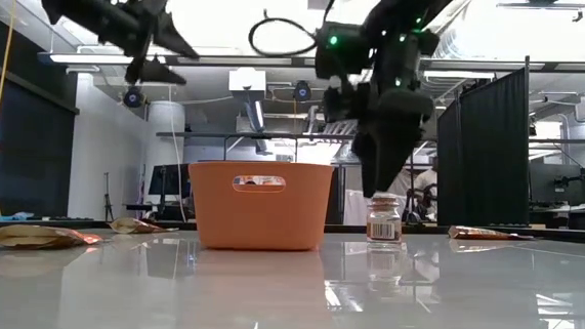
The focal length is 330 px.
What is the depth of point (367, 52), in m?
0.429
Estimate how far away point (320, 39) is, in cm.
43.2
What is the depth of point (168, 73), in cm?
60.0
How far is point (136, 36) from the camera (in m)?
0.522
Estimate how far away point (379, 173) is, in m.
0.373
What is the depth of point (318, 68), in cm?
45.0
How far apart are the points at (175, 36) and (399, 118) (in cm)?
38.0
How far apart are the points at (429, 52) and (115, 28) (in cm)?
46.1
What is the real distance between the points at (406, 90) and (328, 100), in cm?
9.9
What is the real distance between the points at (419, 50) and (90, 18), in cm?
47.5
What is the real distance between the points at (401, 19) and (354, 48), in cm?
6.8
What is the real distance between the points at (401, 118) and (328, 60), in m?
0.140
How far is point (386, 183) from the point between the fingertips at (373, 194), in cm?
4.1
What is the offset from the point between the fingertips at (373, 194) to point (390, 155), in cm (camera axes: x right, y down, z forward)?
0.8, -4.4, -4.2
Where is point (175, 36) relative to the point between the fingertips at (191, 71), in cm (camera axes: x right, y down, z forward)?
-1.0, -3.8, -5.2
